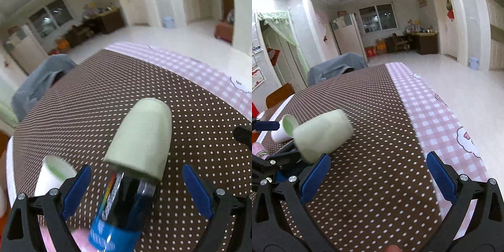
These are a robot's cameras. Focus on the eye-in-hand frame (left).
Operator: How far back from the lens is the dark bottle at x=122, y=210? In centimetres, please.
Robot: 11.4 centimetres
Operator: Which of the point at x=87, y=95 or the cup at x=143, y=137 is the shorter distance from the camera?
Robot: the cup at x=143, y=137
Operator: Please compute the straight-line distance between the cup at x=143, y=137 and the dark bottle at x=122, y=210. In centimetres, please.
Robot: 8.4 centimetres
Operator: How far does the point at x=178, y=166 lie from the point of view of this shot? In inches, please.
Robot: 6.8 inches
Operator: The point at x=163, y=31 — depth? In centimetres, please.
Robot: 206.3 centimetres
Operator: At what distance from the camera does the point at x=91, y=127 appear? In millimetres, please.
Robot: 268 millimetres
